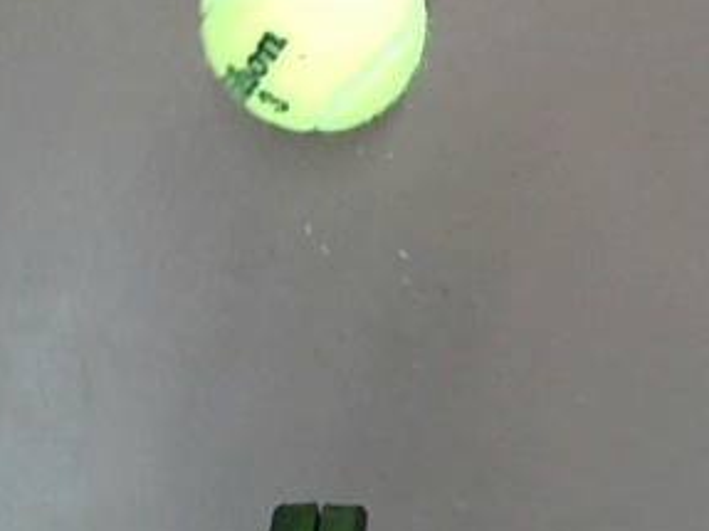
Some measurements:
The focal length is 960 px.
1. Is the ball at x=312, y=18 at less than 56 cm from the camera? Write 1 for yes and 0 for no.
1
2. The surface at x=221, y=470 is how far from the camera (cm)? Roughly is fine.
38 cm
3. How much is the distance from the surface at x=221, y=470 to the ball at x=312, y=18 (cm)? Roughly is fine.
20 cm
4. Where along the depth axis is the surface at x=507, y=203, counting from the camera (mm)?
350 mm
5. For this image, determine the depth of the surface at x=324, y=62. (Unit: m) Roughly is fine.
0.27 m
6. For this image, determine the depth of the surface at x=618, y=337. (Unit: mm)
375 mm
